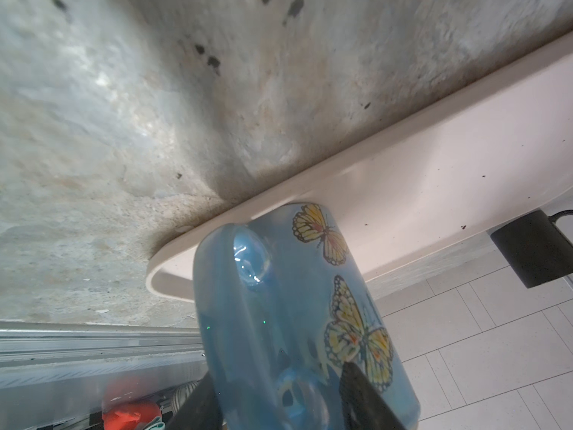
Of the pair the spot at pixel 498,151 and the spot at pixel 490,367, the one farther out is the spot at pixel 490,367.
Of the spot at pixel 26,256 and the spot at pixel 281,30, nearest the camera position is the spot at pixel 281,30.
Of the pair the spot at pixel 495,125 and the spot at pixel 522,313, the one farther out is the spot at pixel 522,313.
